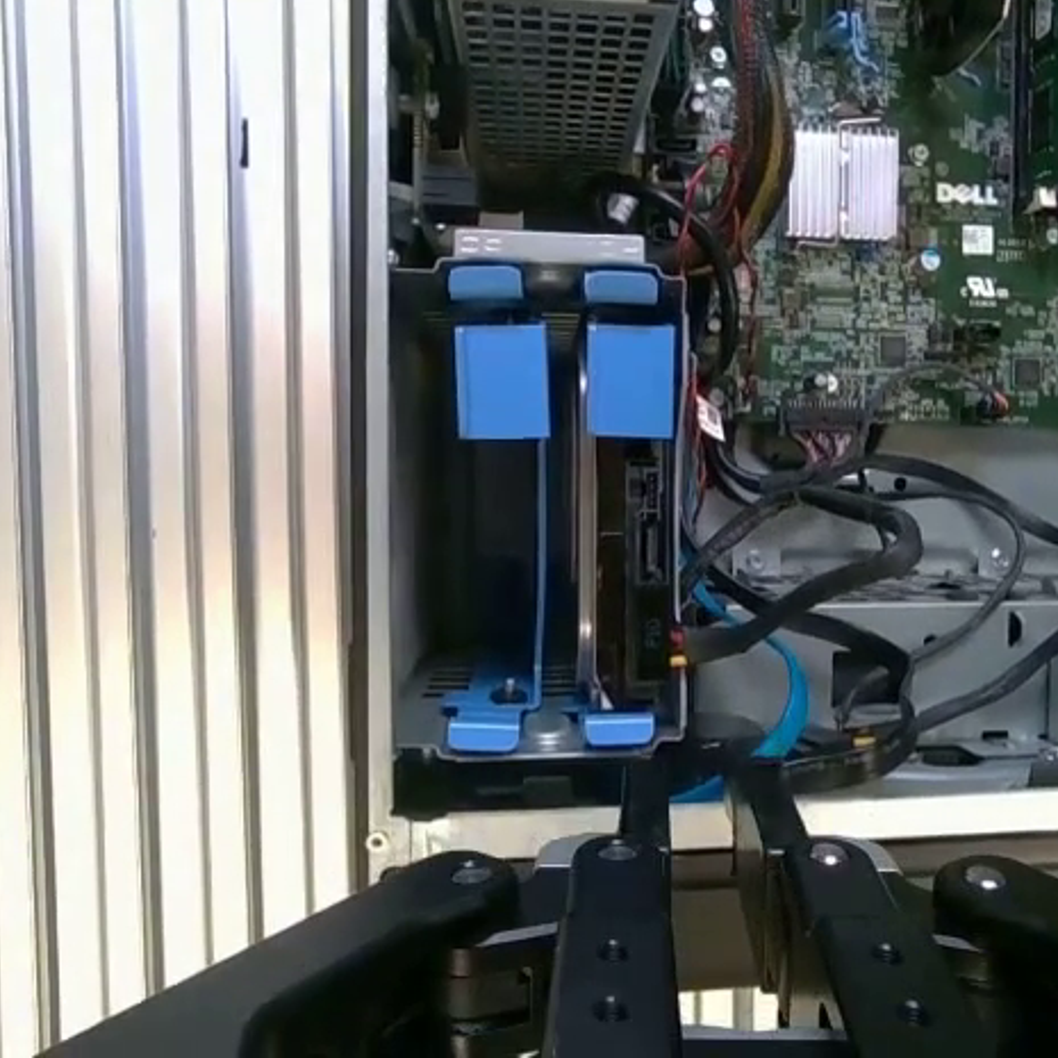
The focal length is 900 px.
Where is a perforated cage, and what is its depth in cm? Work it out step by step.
Pixel: (558, 67)
Endpoints: (468, 79), (650, 91)
Apparent size = √((650 − 468)² + (91 − 79)²) = 182 px
Actual size ≈ 4.9 cm
Distance from the camera = focal length × actual size ÷ apparent size = 900 × 4.9 ÷ 182 = 24.2 cm
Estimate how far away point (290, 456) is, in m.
0.348
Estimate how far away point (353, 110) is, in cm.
18.8
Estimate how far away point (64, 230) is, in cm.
33.3
